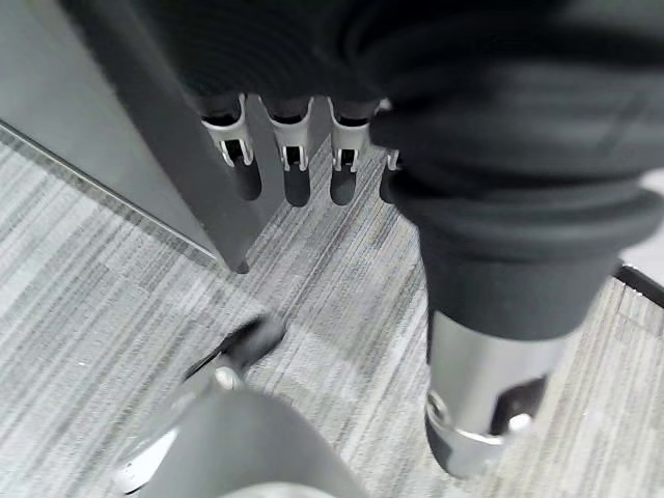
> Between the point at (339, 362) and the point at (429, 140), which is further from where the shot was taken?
point at (339, 362)
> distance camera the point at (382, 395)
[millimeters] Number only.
622
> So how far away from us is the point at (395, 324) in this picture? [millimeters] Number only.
652
